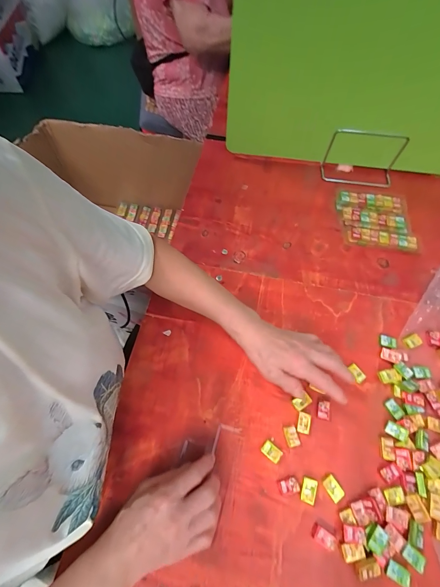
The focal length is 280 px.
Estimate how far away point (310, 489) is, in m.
0.352
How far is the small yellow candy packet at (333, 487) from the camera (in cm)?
35.5
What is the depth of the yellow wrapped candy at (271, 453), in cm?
37.3
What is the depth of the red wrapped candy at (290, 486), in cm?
35.6
